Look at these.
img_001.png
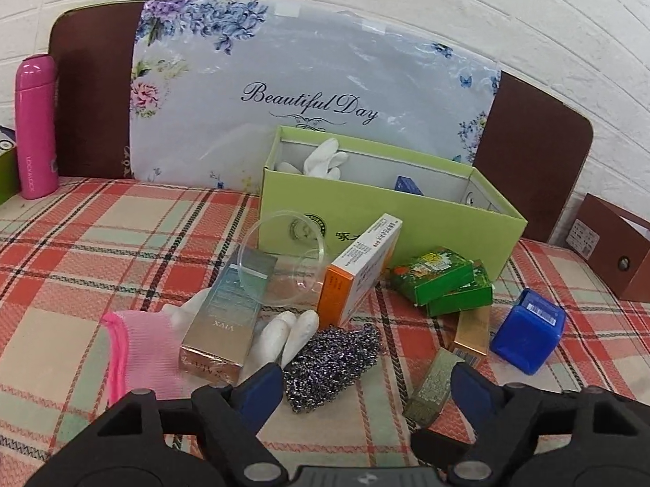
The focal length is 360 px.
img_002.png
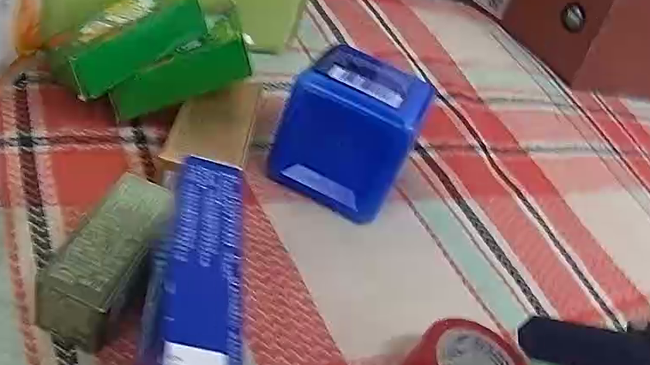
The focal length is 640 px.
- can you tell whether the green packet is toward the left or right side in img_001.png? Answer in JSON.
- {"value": "right"}
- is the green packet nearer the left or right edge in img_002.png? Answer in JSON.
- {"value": "left"}
